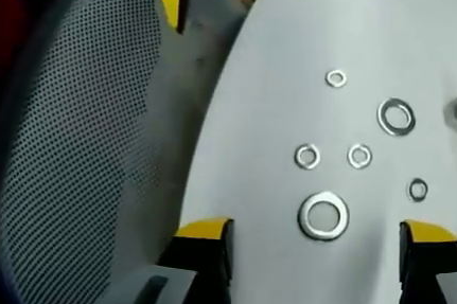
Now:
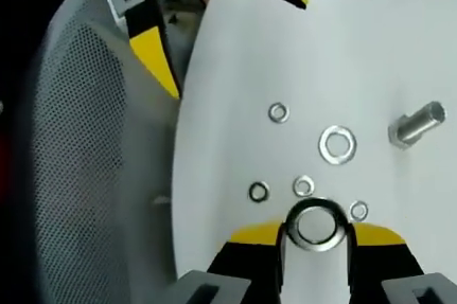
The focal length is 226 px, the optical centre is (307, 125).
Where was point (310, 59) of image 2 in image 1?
[366, 39]
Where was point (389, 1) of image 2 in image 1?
[433, 7]
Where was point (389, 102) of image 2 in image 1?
[442, 86]
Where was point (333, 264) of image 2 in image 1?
[385, 254]
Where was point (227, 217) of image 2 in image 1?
[261, 184]
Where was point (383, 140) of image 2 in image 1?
[439, 119]
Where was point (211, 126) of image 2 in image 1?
[259, 83]
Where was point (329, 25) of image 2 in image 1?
[382, 16]
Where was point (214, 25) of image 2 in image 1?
[270, 2]
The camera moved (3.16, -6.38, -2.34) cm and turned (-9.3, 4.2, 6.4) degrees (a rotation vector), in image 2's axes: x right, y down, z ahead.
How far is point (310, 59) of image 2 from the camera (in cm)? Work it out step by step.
In image 1: (366, 39)
Lens distortion: too large to triangulate
Depth ≈ 23.3 cm
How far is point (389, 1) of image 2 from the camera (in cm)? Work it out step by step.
In image 1: (433, 7)
Lens distortion: too large to triangulate
Depth ≈ 26.7 cm
